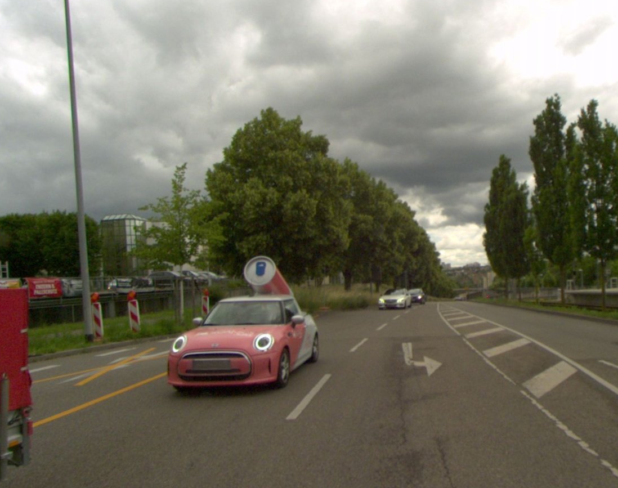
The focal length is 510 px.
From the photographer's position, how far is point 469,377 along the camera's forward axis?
8.33m

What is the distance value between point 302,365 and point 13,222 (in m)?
80.0

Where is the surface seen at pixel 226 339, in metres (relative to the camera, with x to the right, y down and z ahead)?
(-1.16, 1.48, 8.14)

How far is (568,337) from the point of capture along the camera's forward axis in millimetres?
12949

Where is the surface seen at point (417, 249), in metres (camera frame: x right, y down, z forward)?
(13.25, 0.58, 59.51)

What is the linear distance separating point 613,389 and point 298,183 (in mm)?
21848

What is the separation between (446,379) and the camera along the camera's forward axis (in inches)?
330

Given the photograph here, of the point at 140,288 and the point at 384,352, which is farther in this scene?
the point at 140,288

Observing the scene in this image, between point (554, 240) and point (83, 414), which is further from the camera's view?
point (554, 240)

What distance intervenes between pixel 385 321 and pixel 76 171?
42.9ft

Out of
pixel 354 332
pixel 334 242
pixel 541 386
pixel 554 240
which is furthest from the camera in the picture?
pixel 334 242

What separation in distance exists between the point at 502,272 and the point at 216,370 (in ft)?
123

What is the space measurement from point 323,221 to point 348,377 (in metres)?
20.9

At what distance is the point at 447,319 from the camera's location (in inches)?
861

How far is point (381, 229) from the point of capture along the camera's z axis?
134ft

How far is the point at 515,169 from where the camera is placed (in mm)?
41825

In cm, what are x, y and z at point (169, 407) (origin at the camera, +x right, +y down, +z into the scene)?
(-192, 237, 774)

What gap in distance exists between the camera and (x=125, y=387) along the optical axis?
31.4ft

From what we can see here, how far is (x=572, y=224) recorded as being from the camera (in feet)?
79.5

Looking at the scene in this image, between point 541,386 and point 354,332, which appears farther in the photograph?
point 354,332

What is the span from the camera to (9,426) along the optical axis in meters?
4.09

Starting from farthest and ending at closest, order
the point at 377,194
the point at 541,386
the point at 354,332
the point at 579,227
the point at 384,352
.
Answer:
1. the point at 377,194
2. the point at 579,227
3. the point at 354,332
4. the point at 384,352
5. the point at 541,386

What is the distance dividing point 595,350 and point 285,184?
19.0 m
